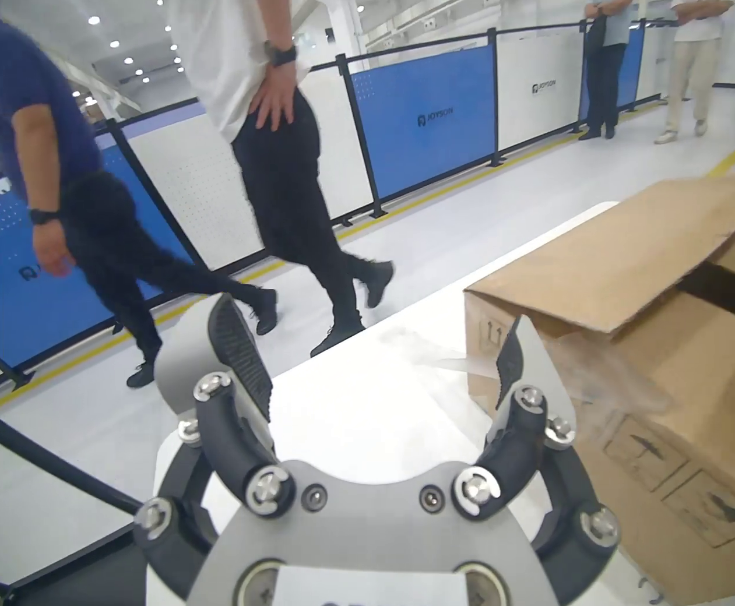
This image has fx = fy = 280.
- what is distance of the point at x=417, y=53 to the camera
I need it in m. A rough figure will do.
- That's 2.09 meters.
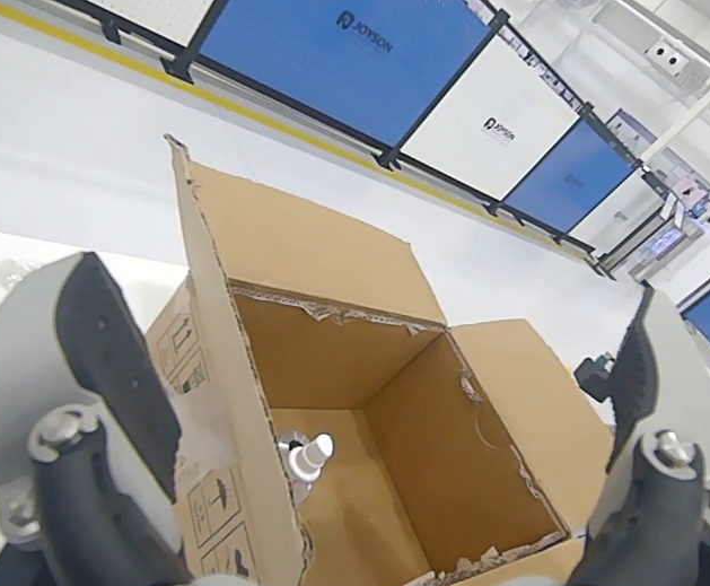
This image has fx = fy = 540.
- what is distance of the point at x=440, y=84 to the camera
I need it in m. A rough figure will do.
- That's 3.20 meters.
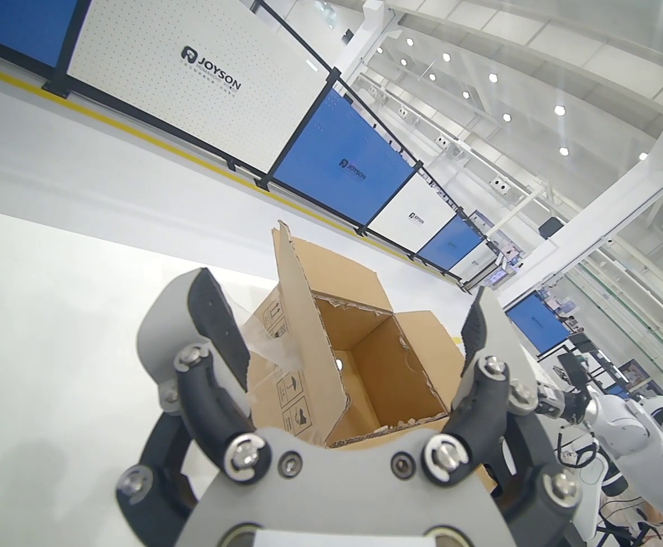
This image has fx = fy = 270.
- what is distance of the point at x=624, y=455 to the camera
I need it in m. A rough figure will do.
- That's 0.43 meters.
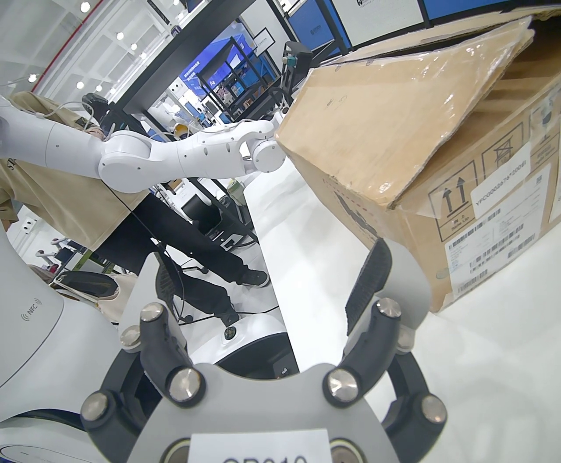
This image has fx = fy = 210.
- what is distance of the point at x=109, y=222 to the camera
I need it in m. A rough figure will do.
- That's 0.77 meters.
